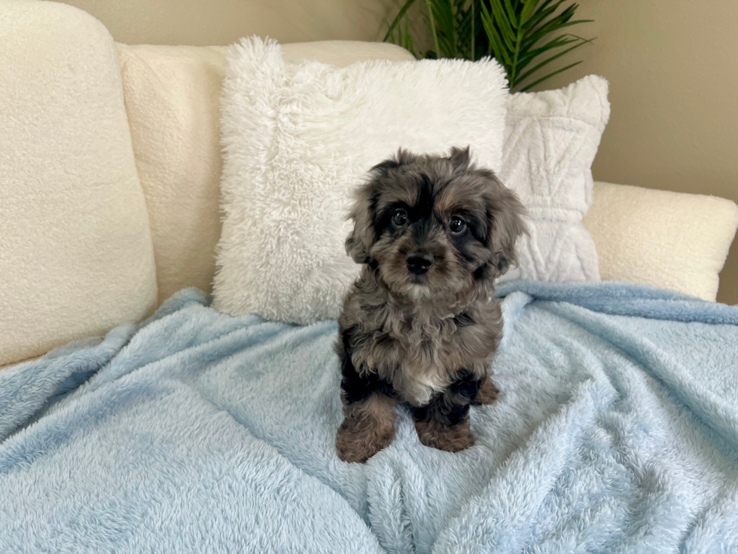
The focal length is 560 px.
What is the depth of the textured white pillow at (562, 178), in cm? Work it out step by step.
Endpoints: (584, 76), (571, 282)
True size ≈ 27.5 cm
Apparent size = √((584 − 571)² + (282 − 76)²) = 206 px
Distance = focal length × true size / apparent size = 560 × 27.5 / 206 = 74.8 cm
